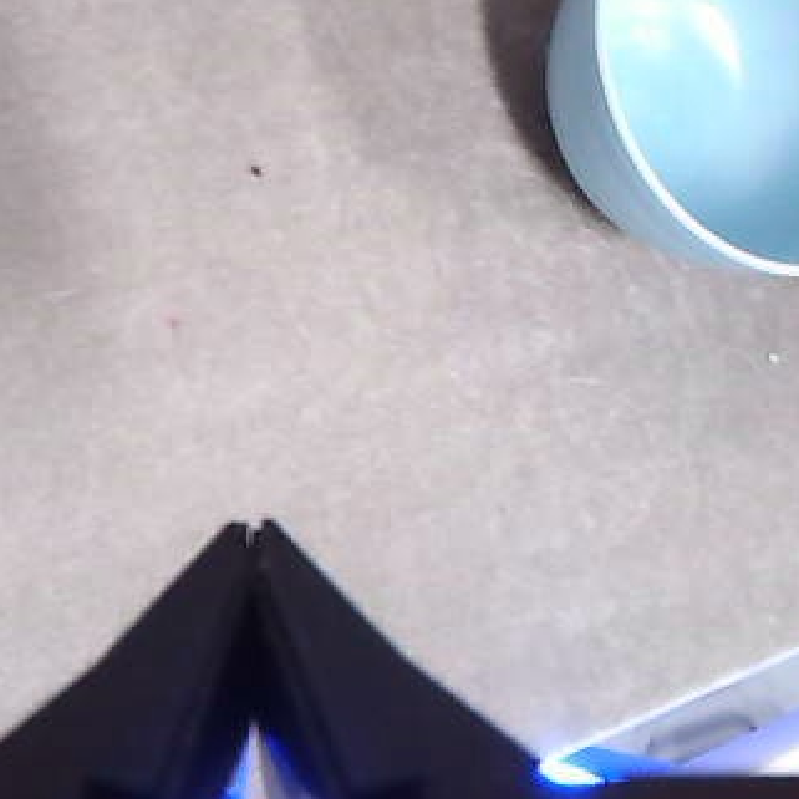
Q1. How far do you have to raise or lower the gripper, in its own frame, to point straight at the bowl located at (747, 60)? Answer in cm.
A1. Go 2.5 cm up.

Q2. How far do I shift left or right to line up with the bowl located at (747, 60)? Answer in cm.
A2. Estimate: 15.7 cm to the right.

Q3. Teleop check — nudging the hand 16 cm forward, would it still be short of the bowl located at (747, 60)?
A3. yes

